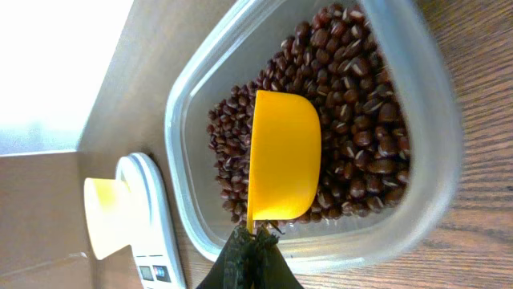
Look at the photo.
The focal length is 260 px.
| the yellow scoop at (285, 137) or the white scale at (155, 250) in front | yellow scoop |
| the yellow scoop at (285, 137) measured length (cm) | 5.6 |
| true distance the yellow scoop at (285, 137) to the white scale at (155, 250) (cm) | 34.2 |
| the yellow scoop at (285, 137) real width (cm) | 3.0 |
